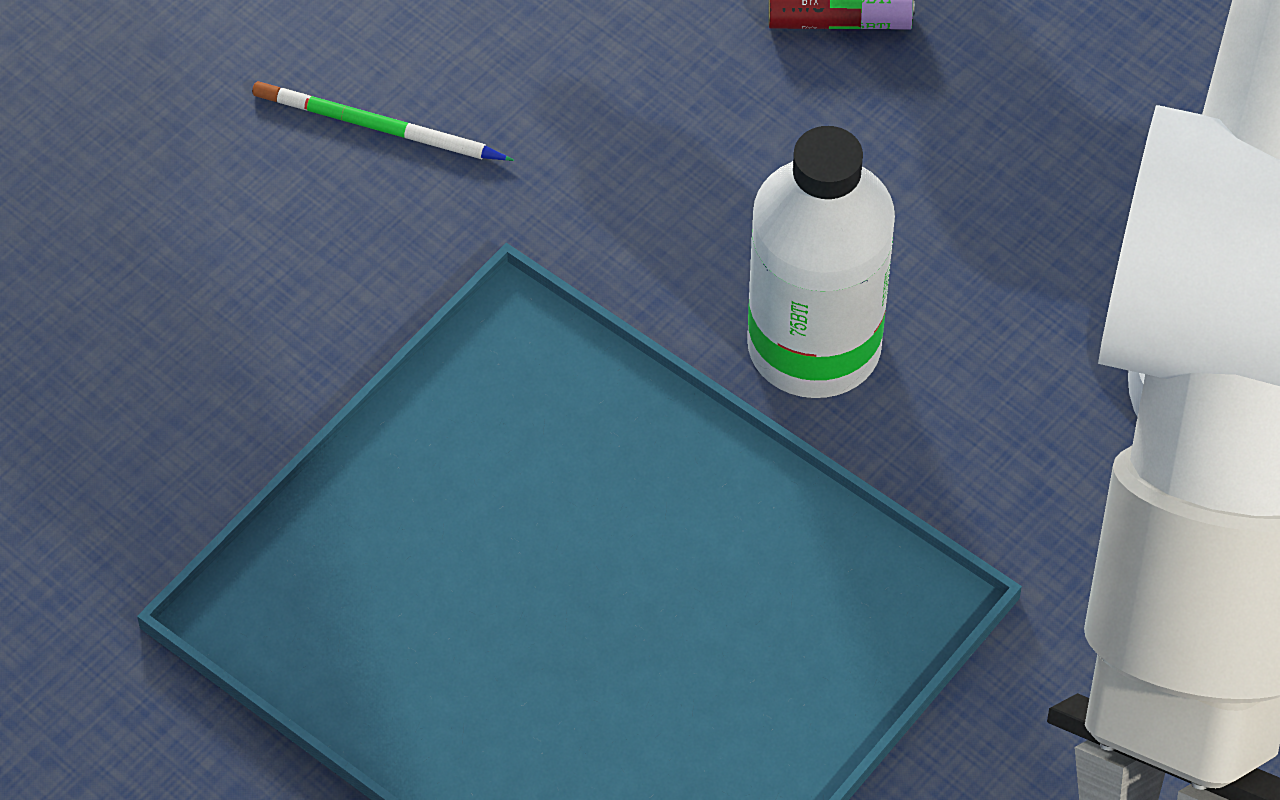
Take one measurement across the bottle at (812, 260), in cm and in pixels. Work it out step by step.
Actual span ≈ 6.1 cm
Endpoints: (751, 257), (889, 265)
Span in the image = √((889 - 751)² + (265 - 257)²) = 138 px
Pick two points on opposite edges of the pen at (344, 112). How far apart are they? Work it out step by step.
Actual span ≈ 13.3 cm
Endpoints: (253, 87), (513, 160)
Span in the image = √((513 - 253)² + (160 - 87)²) = 270 px
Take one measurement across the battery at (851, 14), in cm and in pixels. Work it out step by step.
Actual span ≈ 7.1 cm
Endpoints: (768, 14), (914, 14)
Span in the image = 914 - 768 = 146 px
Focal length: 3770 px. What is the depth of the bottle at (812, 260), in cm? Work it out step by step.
Distance from the camera = focal length · actual span / span in the image = 3770 · 6.1 / 138 = 166.6 cm
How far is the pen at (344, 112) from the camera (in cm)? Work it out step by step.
Distance from the camera = focal length · actual span / span in the image = 3770 · 13.3 / 270 = 185.7 cm
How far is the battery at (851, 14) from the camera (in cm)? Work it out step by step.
Distance from the camera = focal length · actual span / span in the image = 3770 · 7.1 / 146 = 183.3 cm
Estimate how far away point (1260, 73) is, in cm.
113.4
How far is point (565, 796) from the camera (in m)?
1.630
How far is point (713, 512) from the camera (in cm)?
170.5
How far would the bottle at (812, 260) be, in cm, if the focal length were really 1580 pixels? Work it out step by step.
Distance from the camera = focal length · actual span / span in the image = 1580 · 6.1 / 138 = 69.8 cm
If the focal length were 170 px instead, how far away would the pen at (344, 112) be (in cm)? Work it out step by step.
Distance from the camera = focal length · actual span / span in the image = 170 · 13.3 / 270 = 8.4 cm
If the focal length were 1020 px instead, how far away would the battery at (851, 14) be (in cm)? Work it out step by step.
Distance from the camera = focal length · actual span / span in the image = 1020 · 7.1 / 146 = 49.6 cm
